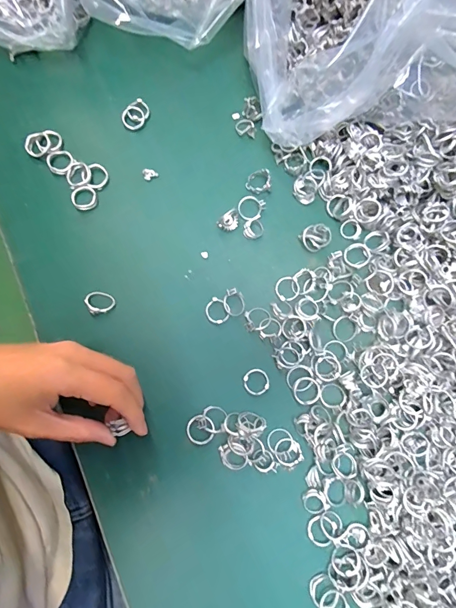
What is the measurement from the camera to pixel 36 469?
1.237ft

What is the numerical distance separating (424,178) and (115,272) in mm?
278

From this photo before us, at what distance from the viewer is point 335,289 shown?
34.4cm

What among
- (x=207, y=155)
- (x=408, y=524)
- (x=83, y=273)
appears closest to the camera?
(x=408, y=524)

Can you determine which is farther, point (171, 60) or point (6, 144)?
point (171, 60)

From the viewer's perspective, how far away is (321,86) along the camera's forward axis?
36.9 cm

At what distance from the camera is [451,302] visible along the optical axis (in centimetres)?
31.5

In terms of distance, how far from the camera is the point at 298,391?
0.316 m

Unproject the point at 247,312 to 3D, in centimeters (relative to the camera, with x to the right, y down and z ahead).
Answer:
(1.6, 0.7, 32.9)

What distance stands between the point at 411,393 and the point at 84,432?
25.1 cm

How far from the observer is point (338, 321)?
331 mm

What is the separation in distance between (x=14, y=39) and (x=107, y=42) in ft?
0.271

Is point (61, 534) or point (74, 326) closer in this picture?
point (74, 326)

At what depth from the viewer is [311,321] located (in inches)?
12.95

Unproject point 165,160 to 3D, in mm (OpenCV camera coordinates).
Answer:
(-57, -132, 360)

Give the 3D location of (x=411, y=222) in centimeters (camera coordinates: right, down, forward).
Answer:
(15.8, -7.1, 34.4)

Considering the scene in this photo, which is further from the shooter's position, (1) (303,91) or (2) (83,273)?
(1) (303,91)

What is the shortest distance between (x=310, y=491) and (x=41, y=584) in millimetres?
251

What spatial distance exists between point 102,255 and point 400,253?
257 millimetres

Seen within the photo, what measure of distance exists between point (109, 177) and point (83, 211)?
0.039 metres

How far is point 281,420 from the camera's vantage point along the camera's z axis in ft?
1.023

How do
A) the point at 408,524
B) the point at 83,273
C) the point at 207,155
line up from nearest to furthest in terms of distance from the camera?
the point at 408,524 → the point at 83,273 → the point at 207,155

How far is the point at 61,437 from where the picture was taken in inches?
10.01
